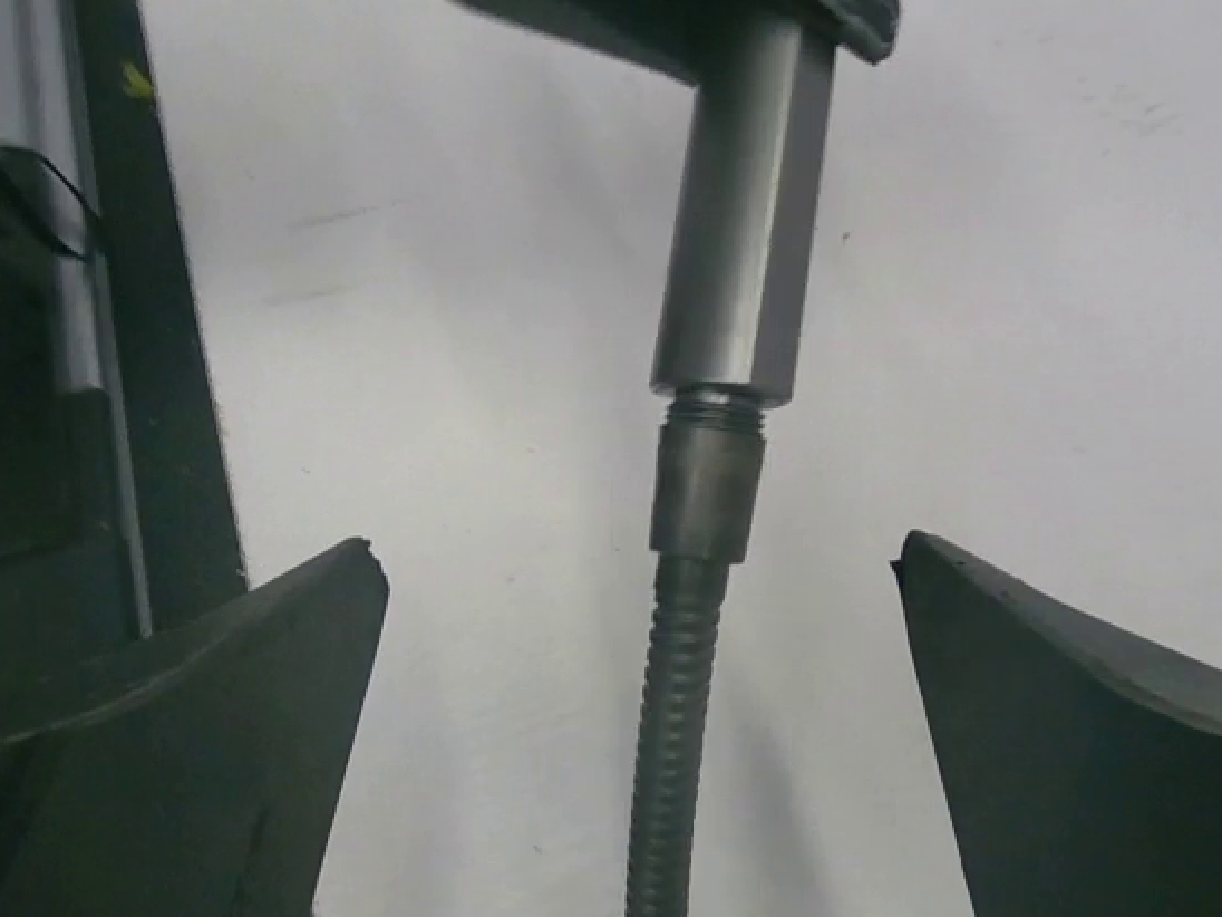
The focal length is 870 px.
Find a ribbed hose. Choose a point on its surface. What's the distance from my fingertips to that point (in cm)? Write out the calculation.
Where the fingertips would meet: at (643, 558), depth ≈ 14.9 cm
Ribbed hose: at (690, 587), depth ≈ 17.4 cm
Forward = object depth − fingertip depth = 17.4 − 14.9 = 2.5 cm
Right of the fingertips ≈ 0.9 cm
Down from the fingertips ≈ 0.9 cm
Total distance = √(forward² + right² + down²) = √(2.5² + 0.9² + 0.9²) = 2.8 cm
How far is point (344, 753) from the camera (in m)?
0.13
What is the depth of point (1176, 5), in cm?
51.3
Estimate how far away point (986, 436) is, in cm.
33.8
